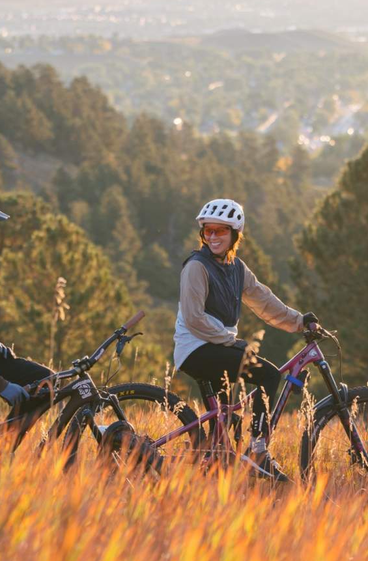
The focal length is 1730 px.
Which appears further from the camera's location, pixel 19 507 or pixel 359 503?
pixel 359 503

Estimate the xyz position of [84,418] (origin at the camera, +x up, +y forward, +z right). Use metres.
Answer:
(-0.78, 9.76, -0.56)

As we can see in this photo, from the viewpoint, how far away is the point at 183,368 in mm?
10550

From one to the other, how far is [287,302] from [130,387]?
68.1 metres

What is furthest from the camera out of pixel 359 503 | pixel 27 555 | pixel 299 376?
pixel 299 376

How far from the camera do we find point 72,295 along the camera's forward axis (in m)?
56.6

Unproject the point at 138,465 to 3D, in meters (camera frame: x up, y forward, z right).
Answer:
(-0.90, 8.46, -0.22)

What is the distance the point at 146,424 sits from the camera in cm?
1143

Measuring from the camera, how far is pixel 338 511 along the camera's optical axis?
24.1ft

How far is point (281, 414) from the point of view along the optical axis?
10.9 m

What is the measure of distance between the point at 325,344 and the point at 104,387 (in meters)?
52.1

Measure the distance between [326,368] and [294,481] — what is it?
107cm

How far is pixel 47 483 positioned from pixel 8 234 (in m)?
68.5

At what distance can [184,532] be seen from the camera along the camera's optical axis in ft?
20.0

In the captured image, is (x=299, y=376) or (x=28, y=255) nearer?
(x=299, y=376)

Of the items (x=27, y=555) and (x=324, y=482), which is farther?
(x=324, y=482)

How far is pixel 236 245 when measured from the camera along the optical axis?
10.9 m

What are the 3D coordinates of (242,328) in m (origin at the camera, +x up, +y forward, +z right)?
(-1.98, 71.88, 2.44)

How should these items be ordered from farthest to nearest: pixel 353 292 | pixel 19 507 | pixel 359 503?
pixel 353 292 > pixel 359 503 > pixel 19 507

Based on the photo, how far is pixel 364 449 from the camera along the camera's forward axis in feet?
36.0

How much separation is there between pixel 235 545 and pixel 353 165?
52115 mm

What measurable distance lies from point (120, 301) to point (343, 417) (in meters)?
50.4

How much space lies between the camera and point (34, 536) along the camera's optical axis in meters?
5.43
